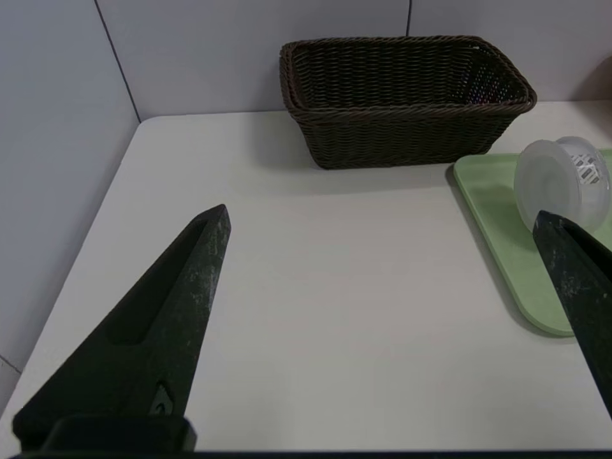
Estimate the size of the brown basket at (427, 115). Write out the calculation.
Physical size ≈ 29.0 cm
Opposite edges: (285, 105), (535, 95)
Apparent size = sqrt((535 - 285)^2 + (105 - 95)^2) = 250 px
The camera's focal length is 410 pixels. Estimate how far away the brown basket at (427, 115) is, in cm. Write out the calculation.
Depth = focal length * physical size / apparent size = 410 * 29.0 / 250 = 47.6 cm
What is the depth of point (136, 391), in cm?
6.7
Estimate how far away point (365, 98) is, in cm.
61.5
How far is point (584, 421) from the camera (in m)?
0.309
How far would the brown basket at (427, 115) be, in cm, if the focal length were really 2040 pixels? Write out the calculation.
Depth = focal length * physical size / apparent size = 2040 * 29.0 / 250 = 236.6 cm
